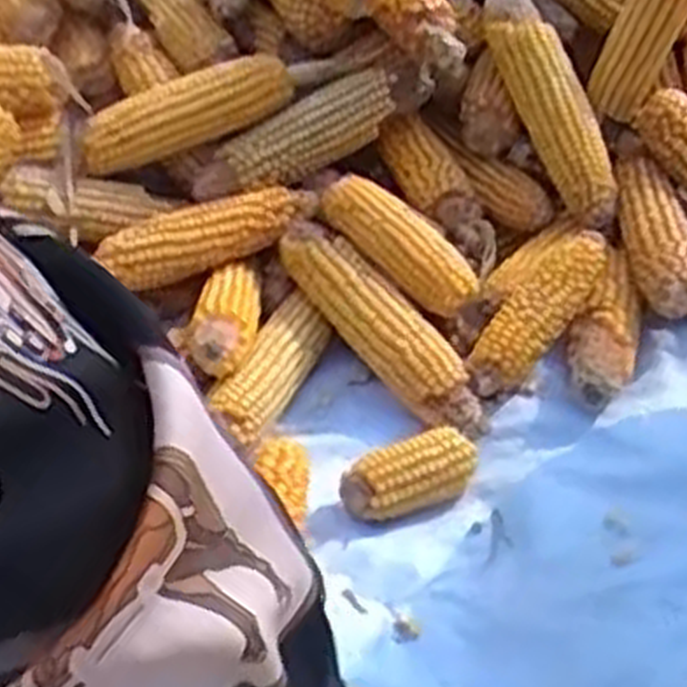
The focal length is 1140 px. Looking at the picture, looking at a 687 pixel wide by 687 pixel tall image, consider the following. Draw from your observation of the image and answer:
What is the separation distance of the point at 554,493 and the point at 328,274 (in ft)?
0.757

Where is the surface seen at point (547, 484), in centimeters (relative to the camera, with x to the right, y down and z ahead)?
(13.4, 9.3, 73.8)

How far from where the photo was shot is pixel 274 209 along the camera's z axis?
84.8 centimetres

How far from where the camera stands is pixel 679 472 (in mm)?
731

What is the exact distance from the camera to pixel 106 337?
0.923 feet

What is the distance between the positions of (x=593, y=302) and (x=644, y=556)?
0.207m

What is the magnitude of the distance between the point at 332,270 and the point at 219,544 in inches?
22.27

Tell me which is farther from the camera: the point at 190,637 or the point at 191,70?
the point at 191,70

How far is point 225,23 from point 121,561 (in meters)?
0.715

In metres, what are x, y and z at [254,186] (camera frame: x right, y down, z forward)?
(-0.065, -0.116, 0.871)

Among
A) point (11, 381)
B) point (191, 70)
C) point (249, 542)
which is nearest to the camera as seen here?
point (11, 381)

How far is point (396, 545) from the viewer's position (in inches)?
28.56

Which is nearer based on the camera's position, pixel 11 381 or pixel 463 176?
pixel 11 381

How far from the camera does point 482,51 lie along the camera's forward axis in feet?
2.786

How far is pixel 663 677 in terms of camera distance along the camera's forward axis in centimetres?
60.3

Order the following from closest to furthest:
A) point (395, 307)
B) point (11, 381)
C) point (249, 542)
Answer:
point (11, 381), point (249, 542), point (395, 307)

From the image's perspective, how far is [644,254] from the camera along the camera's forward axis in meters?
0.805

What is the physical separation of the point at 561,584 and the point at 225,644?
17.51 inches

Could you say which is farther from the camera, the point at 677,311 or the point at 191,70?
the point at 191,70

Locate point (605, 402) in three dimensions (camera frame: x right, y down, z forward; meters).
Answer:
(0.174, 0.039, 0.746)

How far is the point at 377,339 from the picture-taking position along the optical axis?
80.7 centimetres

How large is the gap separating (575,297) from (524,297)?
3.6cm

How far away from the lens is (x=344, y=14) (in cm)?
84.5
